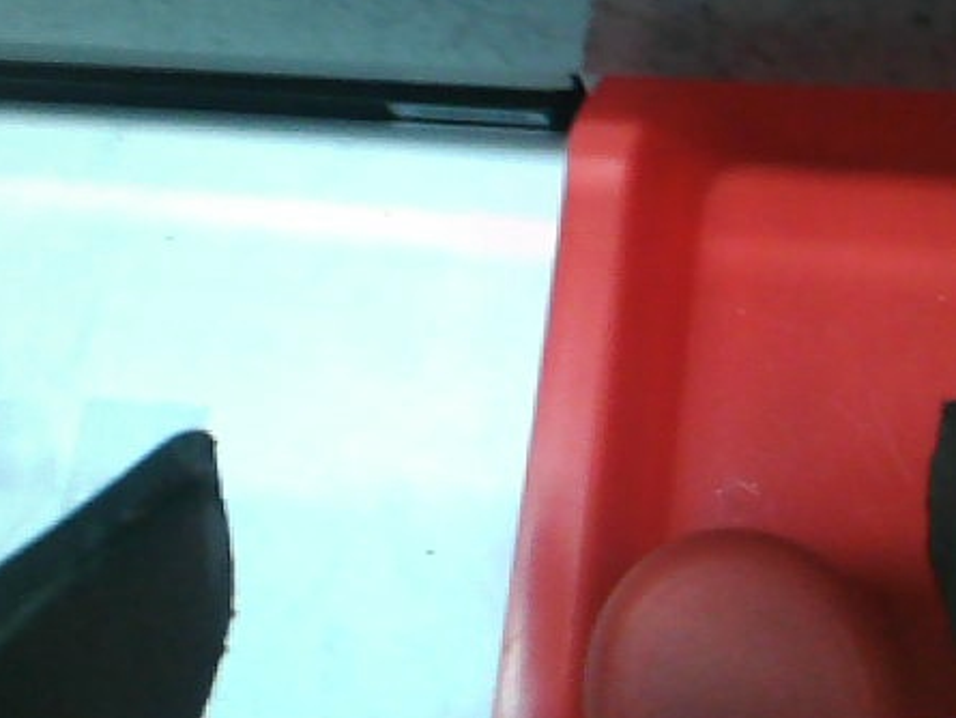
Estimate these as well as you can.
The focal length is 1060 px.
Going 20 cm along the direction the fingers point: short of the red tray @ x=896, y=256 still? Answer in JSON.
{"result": false}
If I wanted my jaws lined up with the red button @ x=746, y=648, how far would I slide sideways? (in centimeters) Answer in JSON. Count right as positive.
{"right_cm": 1.9}
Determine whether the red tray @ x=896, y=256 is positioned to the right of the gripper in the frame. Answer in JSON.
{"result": true}
